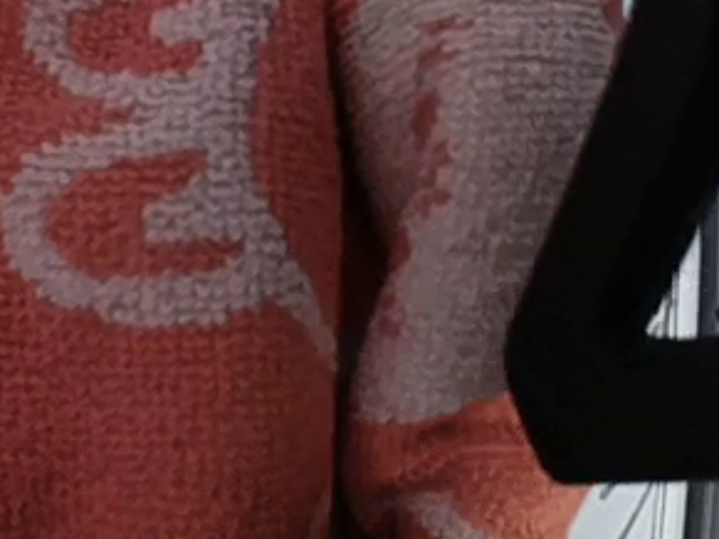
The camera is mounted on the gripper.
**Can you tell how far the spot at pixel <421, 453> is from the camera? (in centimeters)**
8.4

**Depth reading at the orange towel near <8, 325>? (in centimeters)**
7.1

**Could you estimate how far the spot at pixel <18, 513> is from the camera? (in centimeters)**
7.0

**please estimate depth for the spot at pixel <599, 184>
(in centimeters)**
6.5

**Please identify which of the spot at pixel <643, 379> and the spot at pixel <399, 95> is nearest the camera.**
spot at pixel <643, 379>

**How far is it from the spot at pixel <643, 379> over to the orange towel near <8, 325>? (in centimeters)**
5.4

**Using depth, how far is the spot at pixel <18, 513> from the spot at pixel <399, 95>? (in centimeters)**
5.4

